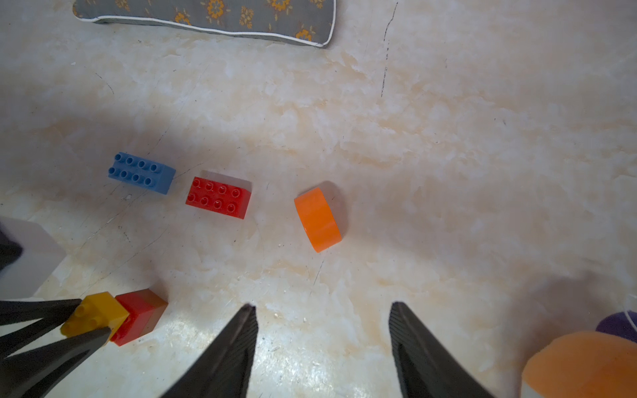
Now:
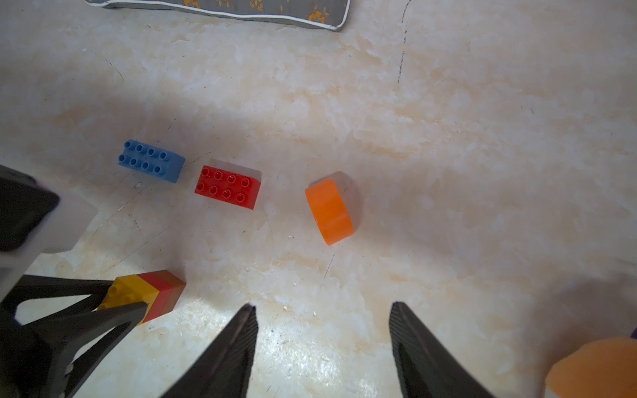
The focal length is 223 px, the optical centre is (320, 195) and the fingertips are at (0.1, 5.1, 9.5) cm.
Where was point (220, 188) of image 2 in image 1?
[210, 198]
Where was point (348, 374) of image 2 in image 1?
[338, 378]
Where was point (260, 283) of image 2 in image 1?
[251, 291]
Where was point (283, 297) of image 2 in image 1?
[273, 304]
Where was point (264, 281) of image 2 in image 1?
[255, 289]
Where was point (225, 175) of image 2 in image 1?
[215, 186]
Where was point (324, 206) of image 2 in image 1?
[312, 215]
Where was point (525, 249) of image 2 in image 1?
[502, 251]
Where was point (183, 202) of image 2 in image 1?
[174, 213]
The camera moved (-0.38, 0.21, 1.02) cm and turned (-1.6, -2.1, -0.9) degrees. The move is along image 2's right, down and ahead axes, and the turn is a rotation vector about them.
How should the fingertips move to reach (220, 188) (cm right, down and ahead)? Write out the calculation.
Same point in image 1: (210, 198)
Lens distortion: small
Corrected for the turn = (210, 198) rotated by (1.6, 2.1, 0.9) degrees = (220, 190)
Parallax in y = 190 - 188 = 2 px, too small to triangulate
Estimated depth ≈ 25.2 cm
Right of the camera = (x - centre x) · depth / focal length = (220 - 320) · 25.2 / 223 = -11.3 cm
Down from the camera = (y - centre y) · depth / focal length = (188 - 195) · 25.2 / 223 = -0.8 cm
From the fingertips = (right, down, depth) - fingertips = (-11.3, -0.8, 25.2) - (0.1, 5.1, 9.5) = (-11.4, -5.9, 15.7) cm
Would closing now pinch that exact spot? no
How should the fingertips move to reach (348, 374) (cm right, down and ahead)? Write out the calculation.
Same point in image 1: (338, 378)
Lens distortion: small
Corrected for the turn = (338, 378) rotated by (1.6, 2.1, 0.9) degrees = (343, 369)
Parallax in x = 343 - 348 = -5 px, too small to triangulate
Estimated depth ≈ 22.5 cm
Right of the camera ≈ 2.8 cm
Down from the camera ≈ 16.9 cm
From the fingertips = (right, down, depth) - fingertips = (2.8, 16.9, 22.5) - (0.1, 5.1, 9.5) = (2.7, 11.8, 13.0) cm
Would closing now pinch that exact spot? no
